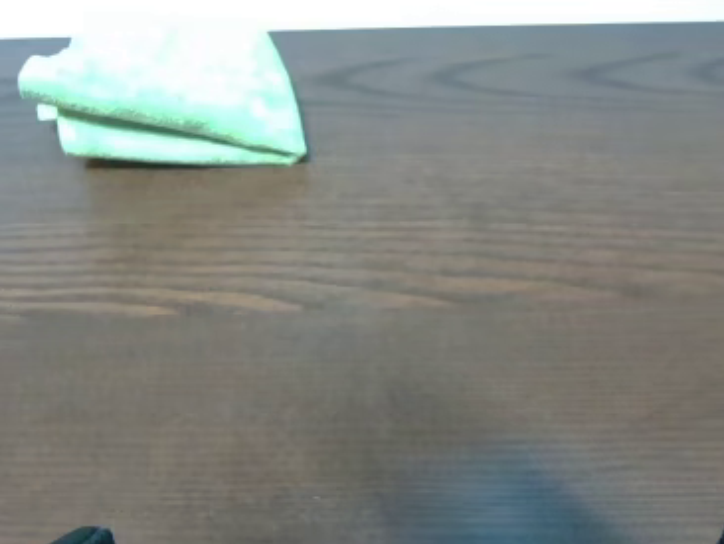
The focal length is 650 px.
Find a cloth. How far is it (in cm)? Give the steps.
Location: (159, 95)
Edge pixels: (22, 95), (293, 95)
Size in pixels = 293 - 22 = 271 px
Physical size ≈ 15.4 cm
Depth = focal length × physical size / size in pixels = 650 × 15.4 / 271 = 36.9 cm
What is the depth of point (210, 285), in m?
0.333
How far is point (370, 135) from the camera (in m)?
0.436
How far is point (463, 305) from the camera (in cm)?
32.1
